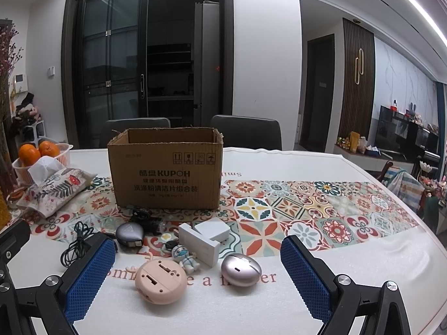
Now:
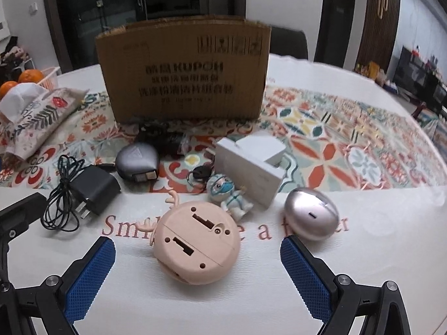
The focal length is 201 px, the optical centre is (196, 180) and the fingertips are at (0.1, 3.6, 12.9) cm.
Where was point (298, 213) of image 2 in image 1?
[228, 268]
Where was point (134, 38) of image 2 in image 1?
[133, 150]
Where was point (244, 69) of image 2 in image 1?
[204, 175]
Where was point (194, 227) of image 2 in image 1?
[159, 270]
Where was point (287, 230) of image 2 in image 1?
[223, 281]
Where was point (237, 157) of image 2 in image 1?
[190, 234]
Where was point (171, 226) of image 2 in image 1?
[146, 269]
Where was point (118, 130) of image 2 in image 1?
[117, 211]
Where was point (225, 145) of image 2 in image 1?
[183, 227]
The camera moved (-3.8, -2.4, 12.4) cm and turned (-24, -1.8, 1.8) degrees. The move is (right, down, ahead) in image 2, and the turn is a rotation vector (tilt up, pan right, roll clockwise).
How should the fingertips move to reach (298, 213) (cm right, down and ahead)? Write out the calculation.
Match in image 1: (228, 268)
Lens distortion: too large to triangulate
Estimated depth ≈ 16.7 cm
Right of the camera ≈ 9.4 cm
Down from the camera ≈ 3.0 cm
From the fingertips = (right, down, depth) - fingertips = (9.4, 3.0, 16.7) - (0.1, 3.6, 12.9) = (9.3, -0.6, 3.8) cm
Would the fingertips close on that exact spot? no
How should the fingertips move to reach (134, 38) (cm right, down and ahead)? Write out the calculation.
Match in image 1: (133, 150)
Lens distortion: too large to triangulate
Estimated depth ≈ 18.9 cm
Right of the camera ≈ -7.5 cm
Down from the camera ≈ -17.1 cm
From the fingertips = (right, down, depth) - fingertips = (-7.5, -17.1, 18.9) - (0.1, 3.6, 12.9) = (-7.6, -20.7, 6.0) cm
Would the fingertips close on that exact spot? no
